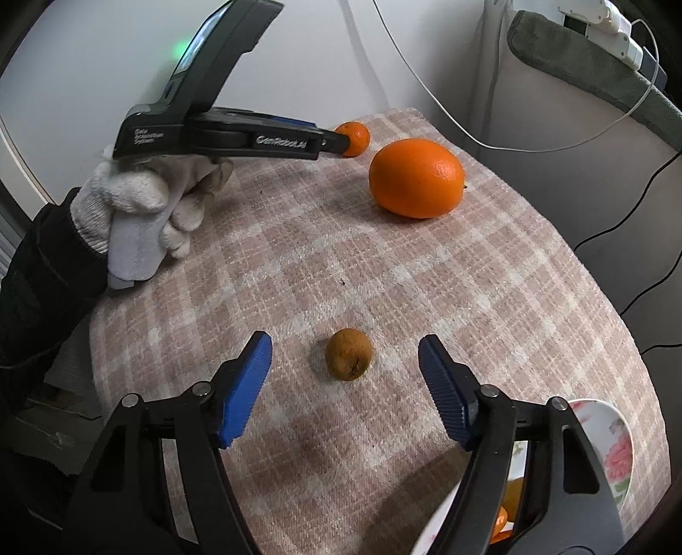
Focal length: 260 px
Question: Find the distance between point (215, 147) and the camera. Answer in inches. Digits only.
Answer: 4.4

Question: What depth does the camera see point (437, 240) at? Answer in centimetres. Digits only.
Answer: 19.6

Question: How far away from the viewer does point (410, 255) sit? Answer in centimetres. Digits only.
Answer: 19.0

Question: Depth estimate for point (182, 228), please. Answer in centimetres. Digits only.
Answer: 15.9

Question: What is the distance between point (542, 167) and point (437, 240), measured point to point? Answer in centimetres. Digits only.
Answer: 27.0

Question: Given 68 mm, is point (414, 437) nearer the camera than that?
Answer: no

